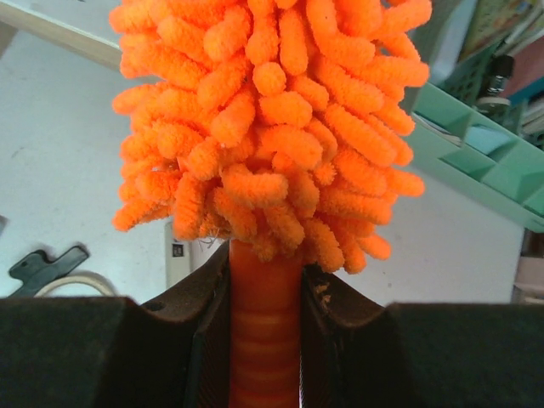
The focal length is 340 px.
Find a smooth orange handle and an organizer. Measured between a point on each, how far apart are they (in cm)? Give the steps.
Smooth orange handle: at (265, 288), depth ≈ 10.3 cm
Organizer: at (503, 178), depth ≈ 50.4 cm
Offset across the image ≈ 36.0 cm
Depth offset = 50.4 - 10.3 = 40.1 cm
Total distance = √(offset across the image² + depth offset²) = √(36.0² + 40.1²) = 53.9 cm
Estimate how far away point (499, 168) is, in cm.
49.2
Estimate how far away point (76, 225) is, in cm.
40.2
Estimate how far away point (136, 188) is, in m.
0.10
